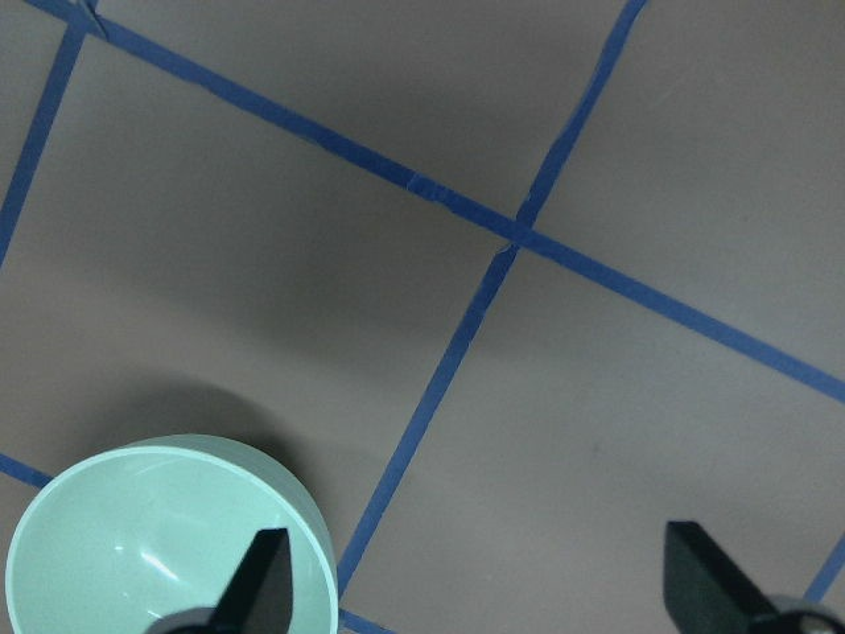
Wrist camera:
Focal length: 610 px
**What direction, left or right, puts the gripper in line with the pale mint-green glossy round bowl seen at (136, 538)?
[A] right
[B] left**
B

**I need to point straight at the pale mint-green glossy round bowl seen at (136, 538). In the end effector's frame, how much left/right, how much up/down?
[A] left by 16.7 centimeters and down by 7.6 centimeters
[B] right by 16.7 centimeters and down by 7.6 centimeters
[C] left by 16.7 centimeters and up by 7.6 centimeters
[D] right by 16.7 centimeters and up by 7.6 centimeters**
A

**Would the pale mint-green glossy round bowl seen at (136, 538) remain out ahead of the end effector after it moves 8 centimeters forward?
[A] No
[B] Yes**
B

